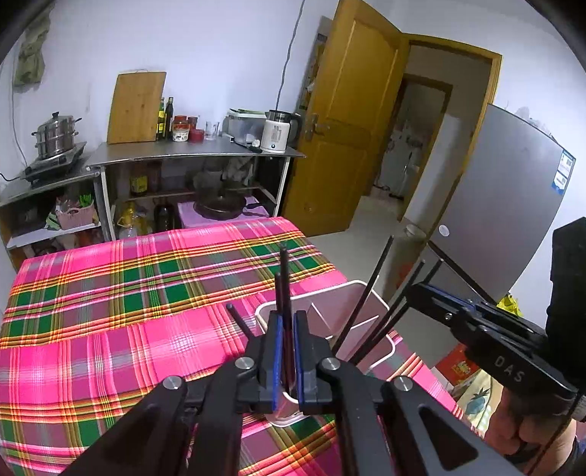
Along the camera's viewing axis, the plaid tablecloth located at [122, 314] is 0.286 m out.
The pink utensil holder located at [343, 300] has a depth from the camera of 0.283 m.
Measured in 3D, the distance from the pink utensil holder located at [343, 300] to the plaid tablecloth located at [122, 314] is 0.341 m.
In camera coordinates, point [188, 97] has a depth of 1.158 m.
Point [436, 347] lies at a distance from point [435, 108] of about 3.054 m.
Along the camera's viewing axis, point [176, 383] is 0.060 m out.
